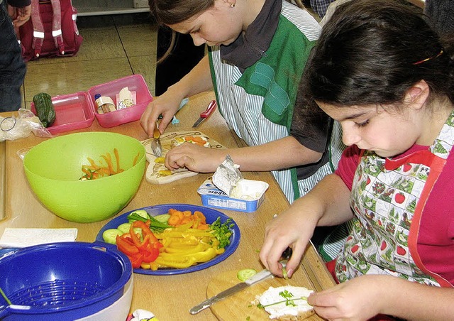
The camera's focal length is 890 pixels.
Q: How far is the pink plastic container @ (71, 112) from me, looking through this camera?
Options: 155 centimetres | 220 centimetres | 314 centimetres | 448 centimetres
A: 220 centimetres
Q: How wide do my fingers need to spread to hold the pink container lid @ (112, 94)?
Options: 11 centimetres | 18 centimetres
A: 11 centimetres
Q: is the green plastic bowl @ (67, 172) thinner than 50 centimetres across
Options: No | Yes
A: Yes
